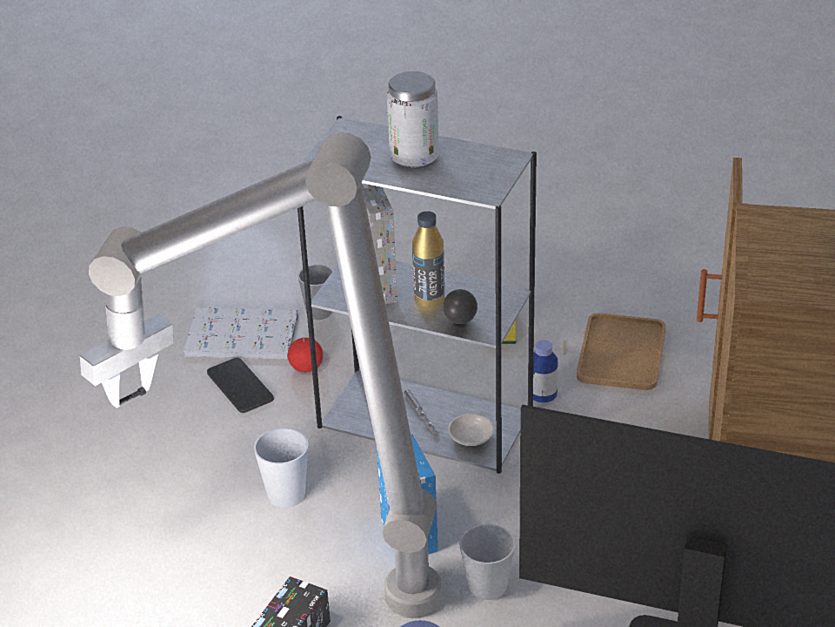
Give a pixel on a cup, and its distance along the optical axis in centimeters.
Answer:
(487, 559), 258.8 centimeters

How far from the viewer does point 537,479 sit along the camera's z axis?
2293 mm

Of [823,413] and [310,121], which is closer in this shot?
[823,413]

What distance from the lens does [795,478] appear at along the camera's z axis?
2144 millimetres

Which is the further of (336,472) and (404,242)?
(404,242)

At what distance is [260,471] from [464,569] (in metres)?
0.40

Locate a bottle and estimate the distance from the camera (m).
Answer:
(428, 262), 2.657 m

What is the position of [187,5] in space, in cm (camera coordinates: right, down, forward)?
(-59.2, -79.1, 422.5)

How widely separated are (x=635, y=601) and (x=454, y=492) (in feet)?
1.54

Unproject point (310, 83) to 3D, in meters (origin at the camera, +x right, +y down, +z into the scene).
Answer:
(-0.252, -0.544, 3.881)

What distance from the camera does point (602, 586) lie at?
237.8 cm

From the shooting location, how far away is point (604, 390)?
9.681ft

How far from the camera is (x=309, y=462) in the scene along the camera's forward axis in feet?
9.26

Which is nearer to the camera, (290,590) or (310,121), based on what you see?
(290,590)

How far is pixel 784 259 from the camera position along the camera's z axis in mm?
2380

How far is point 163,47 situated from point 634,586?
219.9 cm

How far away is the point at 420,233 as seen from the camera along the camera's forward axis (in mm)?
2640

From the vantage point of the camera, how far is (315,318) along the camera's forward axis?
3.14 meters

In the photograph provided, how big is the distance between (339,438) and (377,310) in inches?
27.42
